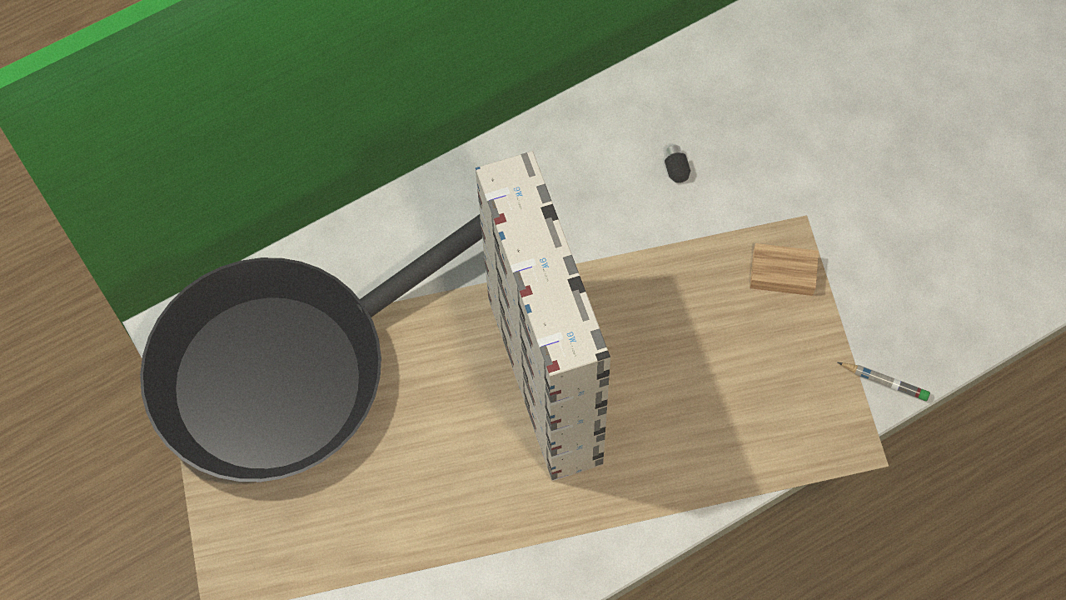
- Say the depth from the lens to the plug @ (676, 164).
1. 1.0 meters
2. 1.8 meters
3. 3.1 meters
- 2
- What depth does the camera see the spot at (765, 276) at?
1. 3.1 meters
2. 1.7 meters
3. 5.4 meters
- 2
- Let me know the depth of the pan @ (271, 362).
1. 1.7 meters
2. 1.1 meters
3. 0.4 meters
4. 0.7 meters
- 1
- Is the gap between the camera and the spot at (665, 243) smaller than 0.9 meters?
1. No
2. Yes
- 1
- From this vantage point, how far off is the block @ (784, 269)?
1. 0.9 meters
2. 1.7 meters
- 2
